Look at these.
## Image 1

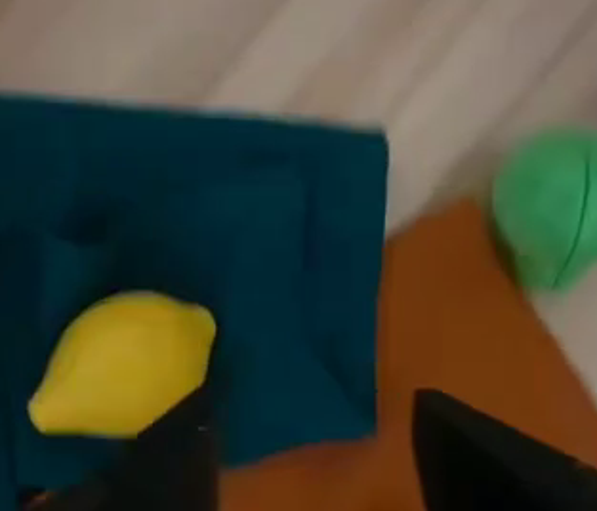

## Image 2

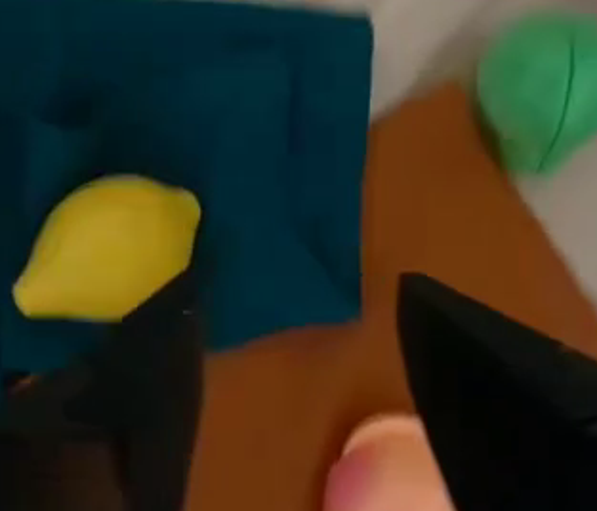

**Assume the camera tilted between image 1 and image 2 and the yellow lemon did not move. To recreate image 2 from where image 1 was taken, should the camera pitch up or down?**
down

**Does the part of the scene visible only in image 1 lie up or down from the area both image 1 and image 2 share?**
up

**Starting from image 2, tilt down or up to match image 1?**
up

